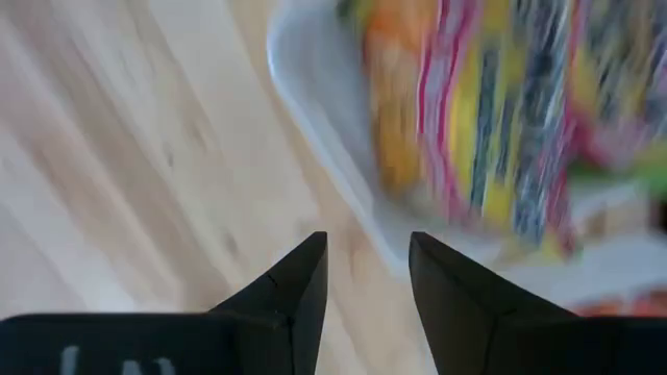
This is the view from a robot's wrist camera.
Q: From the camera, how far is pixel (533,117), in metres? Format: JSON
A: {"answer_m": 0.116}
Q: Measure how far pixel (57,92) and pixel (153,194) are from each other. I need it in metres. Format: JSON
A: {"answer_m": 0.087}
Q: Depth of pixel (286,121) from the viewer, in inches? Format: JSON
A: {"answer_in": 8.8}
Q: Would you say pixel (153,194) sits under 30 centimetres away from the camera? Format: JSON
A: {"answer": true}
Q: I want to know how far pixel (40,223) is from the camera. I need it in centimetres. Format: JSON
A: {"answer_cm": 25.1}
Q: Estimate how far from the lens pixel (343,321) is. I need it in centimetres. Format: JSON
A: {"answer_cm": 28.1}
